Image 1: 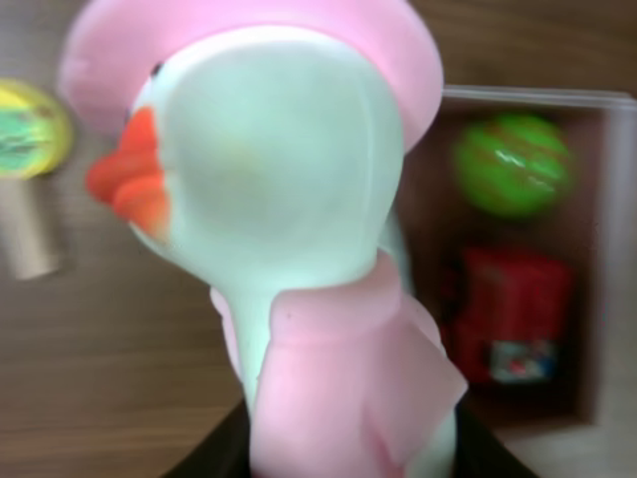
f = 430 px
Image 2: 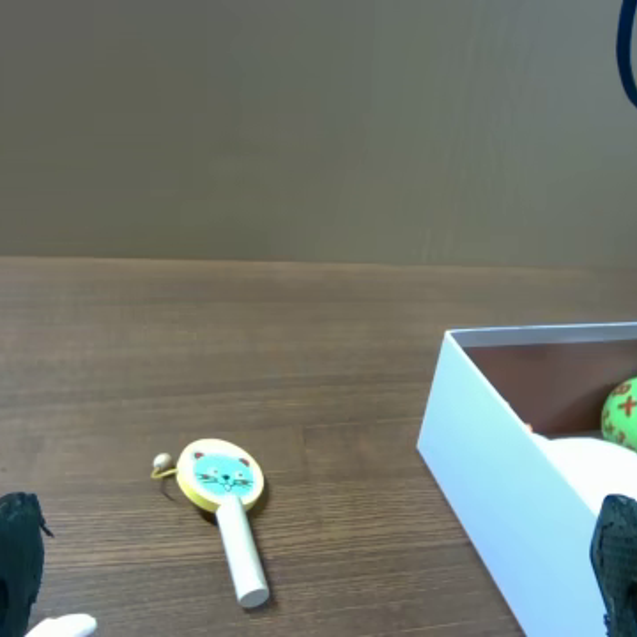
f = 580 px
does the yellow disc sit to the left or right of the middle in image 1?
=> left
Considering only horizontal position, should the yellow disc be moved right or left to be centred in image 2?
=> right
